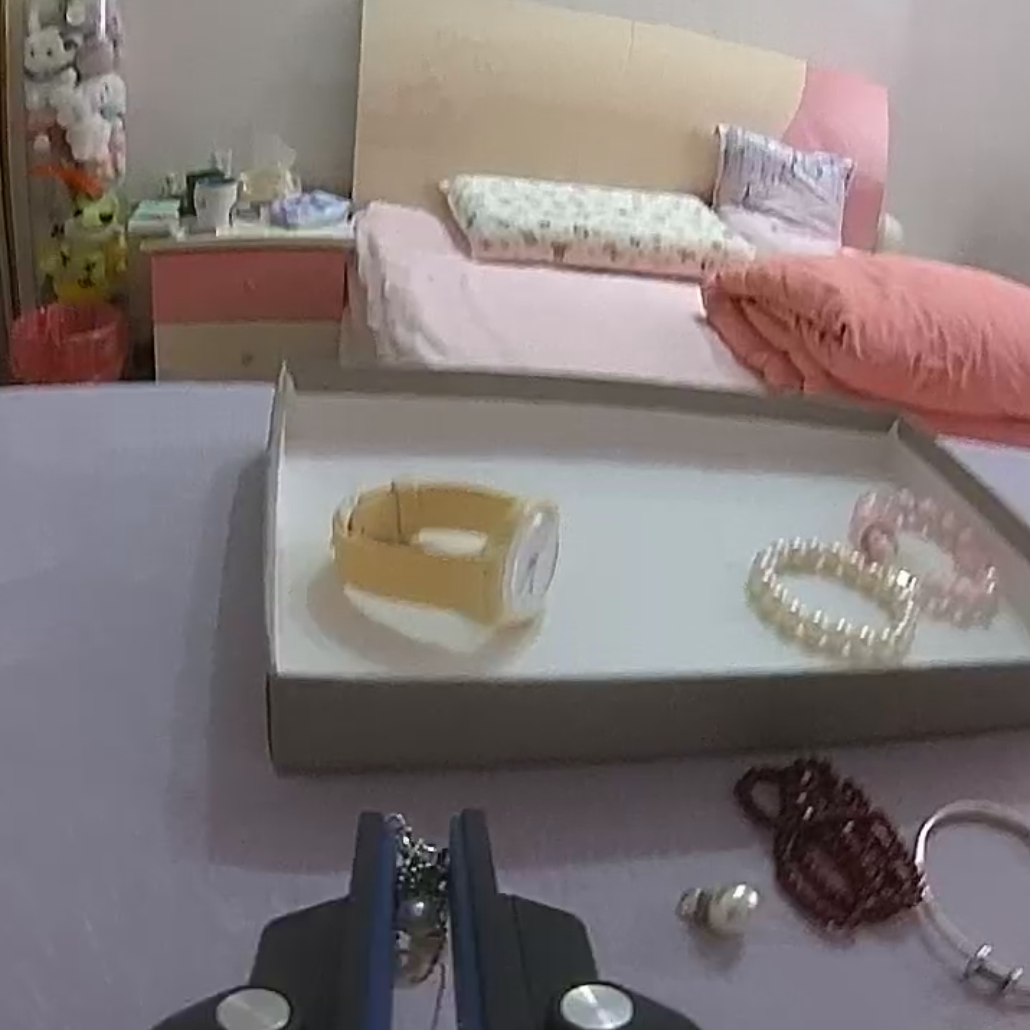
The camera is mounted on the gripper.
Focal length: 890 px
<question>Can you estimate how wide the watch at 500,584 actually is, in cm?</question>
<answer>7.5 centimetres</answer>
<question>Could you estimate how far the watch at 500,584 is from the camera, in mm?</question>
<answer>267 millimetres</answer>
